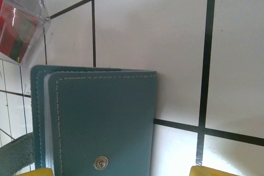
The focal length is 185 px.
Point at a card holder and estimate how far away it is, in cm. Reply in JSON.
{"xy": [103, 134], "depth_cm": 10.7}
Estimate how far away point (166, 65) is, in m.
0.119
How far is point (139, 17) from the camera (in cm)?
12.9
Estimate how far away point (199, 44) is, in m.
0.103
